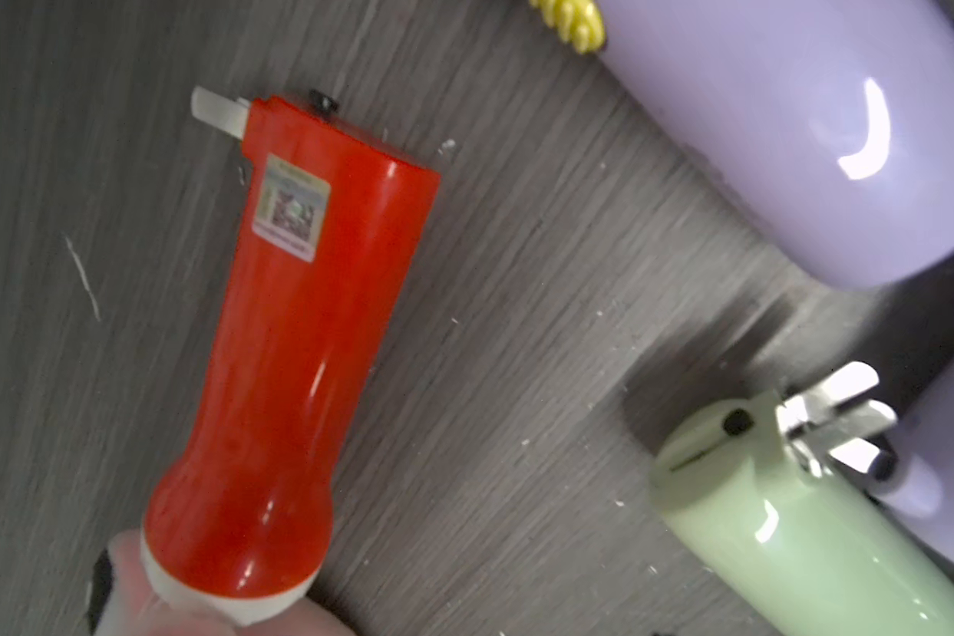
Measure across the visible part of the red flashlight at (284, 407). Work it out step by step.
Actual span ≈ 12.1 cm
Edge pixels: (260, 619), (320, 94)
Span in the image = √((320 - 260)² + (619 - 94)²) = 528 px
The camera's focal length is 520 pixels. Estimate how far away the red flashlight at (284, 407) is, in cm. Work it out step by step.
Distance from the camera = focal length · actual span / span in the image = 520 · 12.1 / 528 = 11.9 cm
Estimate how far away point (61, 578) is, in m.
0.201
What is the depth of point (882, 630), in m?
0.109
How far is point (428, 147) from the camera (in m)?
0.120
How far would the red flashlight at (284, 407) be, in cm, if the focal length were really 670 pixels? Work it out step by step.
Distance from the camera = focal length · actual span / span in the image = 670 · 12.1 / 528 = 15.4 cm
